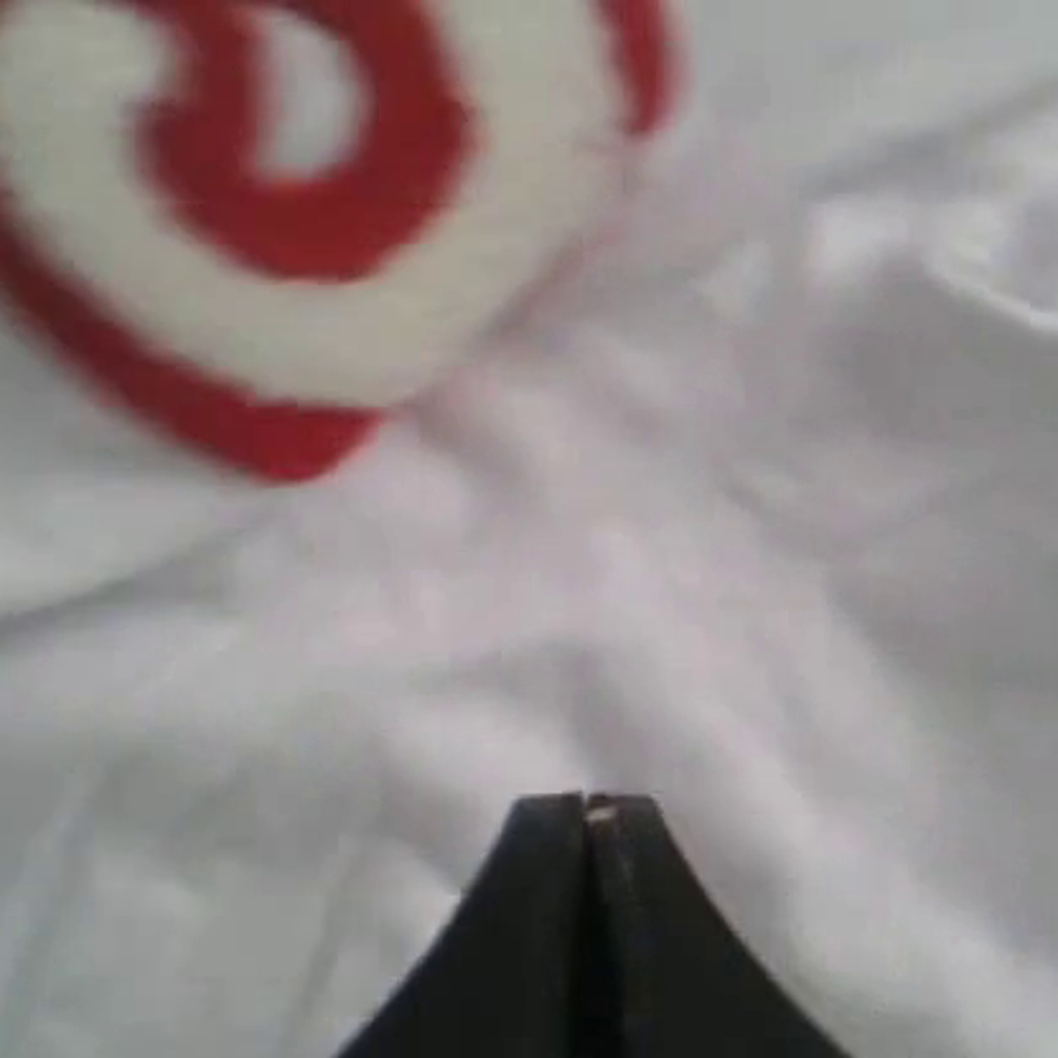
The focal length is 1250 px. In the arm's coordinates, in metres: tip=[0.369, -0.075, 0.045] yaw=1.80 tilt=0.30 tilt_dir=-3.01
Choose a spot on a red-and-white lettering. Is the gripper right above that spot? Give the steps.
Red-and-white lettering: pixel (275, 189)
Where the gripper would land: (575, 744)
Gap right in the image ≈ -0.044 m
Gap up in the image ≈ 0.080 m
Image right, in the arm's axes = (cos(yaw), sin(yaw)) = (cos(1.80), sin(1.80)) = (-0.227, 0.974)
Image up, in the arm's axes = (-sin(yaw), cos(yaw)) = (-0.974, -0.227)
Move = gap right × image right + gap up × image up = -0.044 × (-0.227, 0.974) + 0.080 × (-0.974, -0.227) = (-0.068, -0.061) m
Goal = tip + move = (0.369, -0.075) + (-0.068, -0.061) = (0.301, -0.136) m
Distance to move = √((-0.068)² + (-0.061)²) = 0.091 m
Lined up (within 0.02 m)? 0.091 ≥ 0.02, so no
